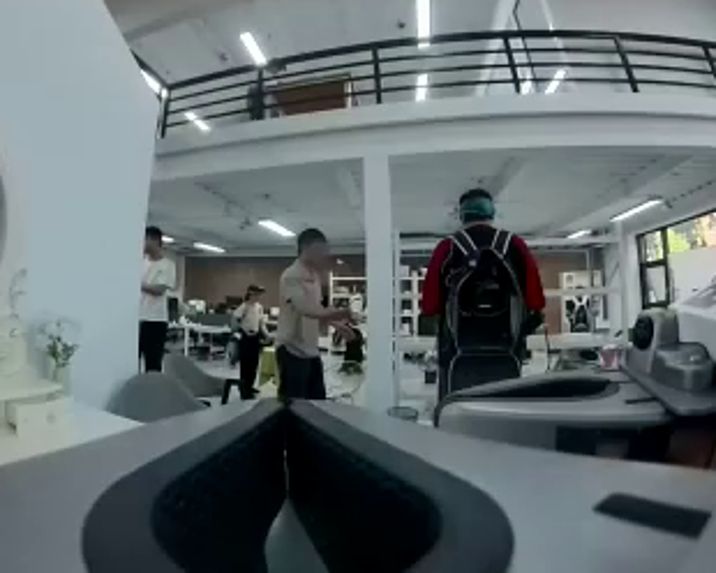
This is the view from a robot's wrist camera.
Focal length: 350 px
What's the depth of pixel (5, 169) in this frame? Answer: 610mm
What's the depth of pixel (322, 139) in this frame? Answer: 3115mm
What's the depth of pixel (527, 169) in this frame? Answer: 3307mm
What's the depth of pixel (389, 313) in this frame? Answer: 2946mm
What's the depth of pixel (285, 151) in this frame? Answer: 3176mm
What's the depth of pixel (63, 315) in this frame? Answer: 900mm
